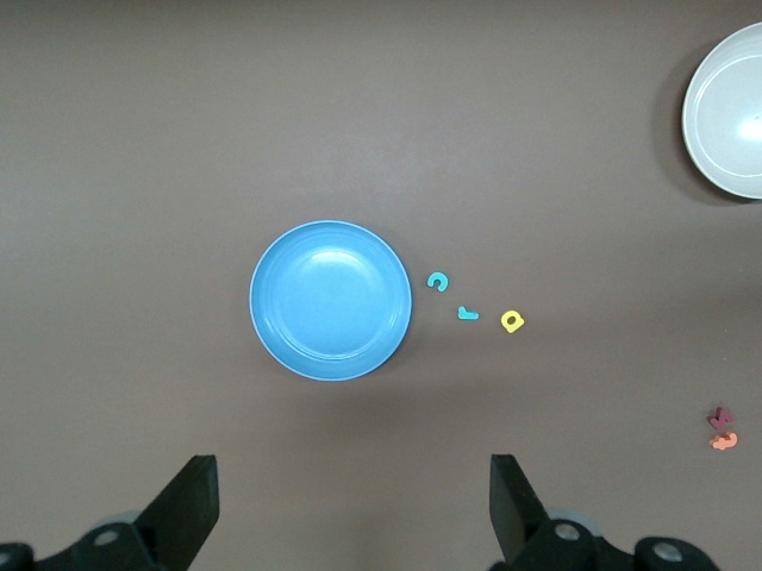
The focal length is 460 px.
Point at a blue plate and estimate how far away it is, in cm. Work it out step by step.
Position in the image: (331, 297)
Opposite edges: (250, 300), (411, 300)
Span in pixels = 411 − 250 = 161 px
True span ≈ 19.9 cm
Depth = focal length × true span / span in pixels = 460 × 19.9 / 161 = 56.9 cm
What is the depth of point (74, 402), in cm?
61.4
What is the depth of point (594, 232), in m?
0.568
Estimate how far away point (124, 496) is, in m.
0.628
